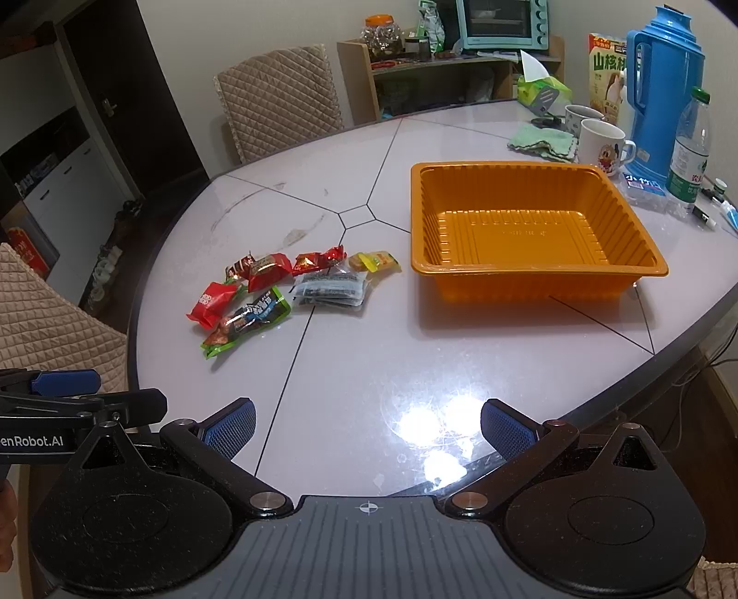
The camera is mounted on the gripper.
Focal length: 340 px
Pixel (x=161, y=78) has a depth from the camera of 1.90 m.
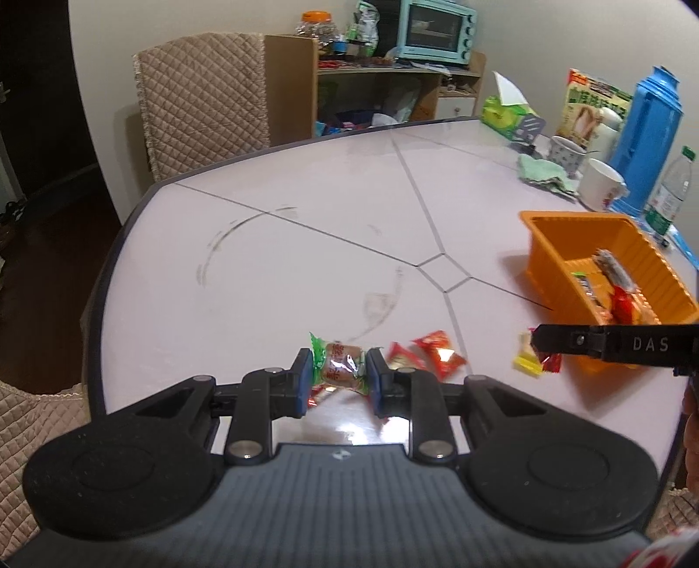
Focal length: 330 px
Pixel (x=155, y=382) has a depth from the camera of 0.24 m.
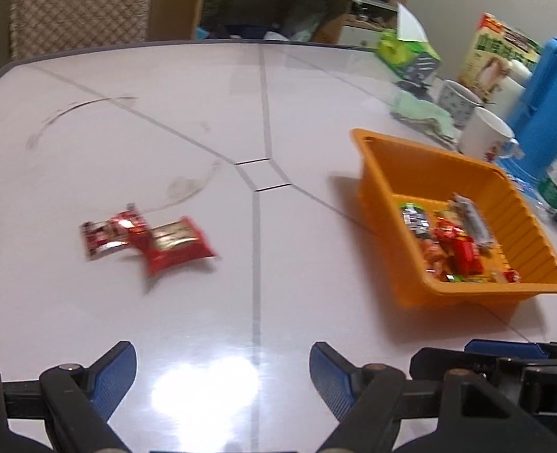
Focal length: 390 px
Pixel (x=54, y=158) has a depth from the camera of 0.35 m.
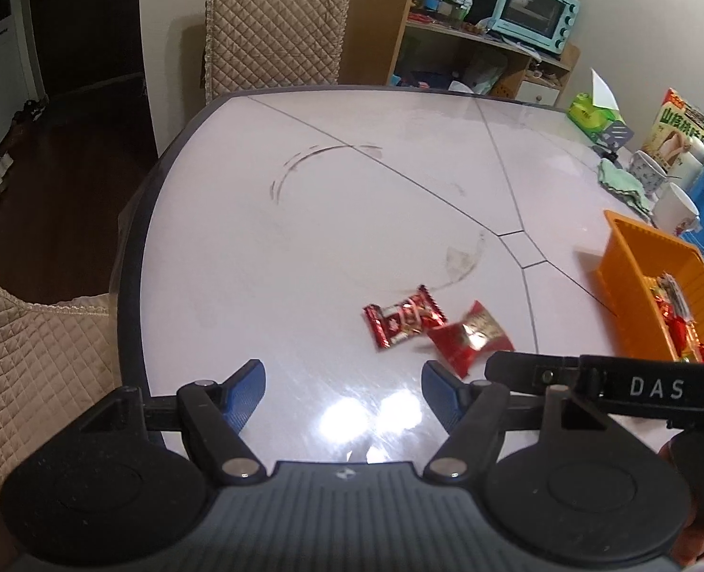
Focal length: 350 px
Pixel (x=623, y=192) has a depth from the camera of 0.48 m.
